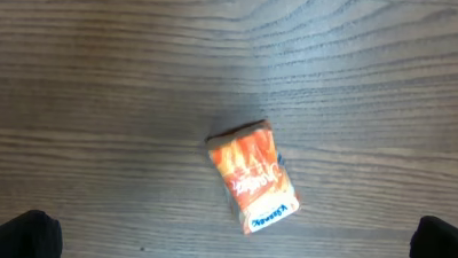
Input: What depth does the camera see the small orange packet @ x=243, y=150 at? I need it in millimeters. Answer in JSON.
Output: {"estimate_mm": 275}
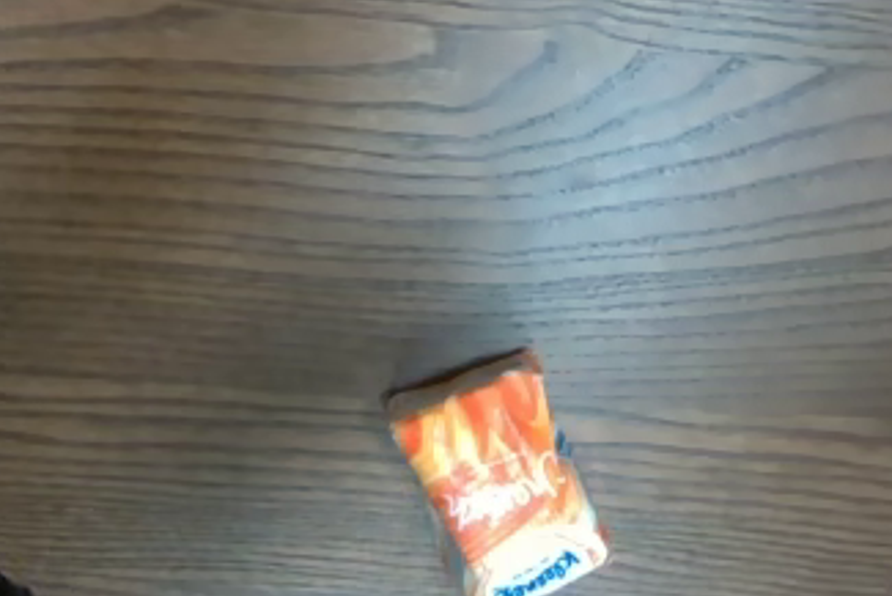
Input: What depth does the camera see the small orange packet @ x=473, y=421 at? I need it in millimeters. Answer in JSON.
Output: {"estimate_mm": 275}
